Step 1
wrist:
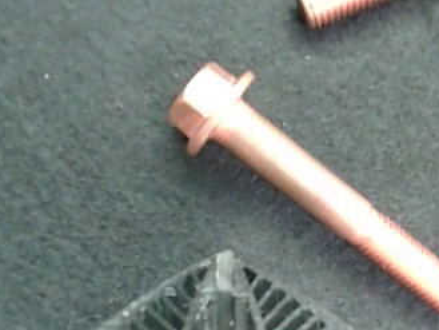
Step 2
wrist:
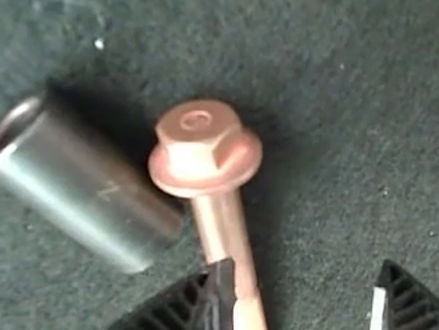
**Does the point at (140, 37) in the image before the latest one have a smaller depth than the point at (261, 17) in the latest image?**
Nope

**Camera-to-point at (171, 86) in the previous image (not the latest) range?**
0.13 m

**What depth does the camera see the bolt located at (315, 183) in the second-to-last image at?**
0.12 m

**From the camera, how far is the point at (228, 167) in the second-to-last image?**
0.13 m

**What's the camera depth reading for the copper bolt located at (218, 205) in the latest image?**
0.12 m

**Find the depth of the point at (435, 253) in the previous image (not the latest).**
0.13 m

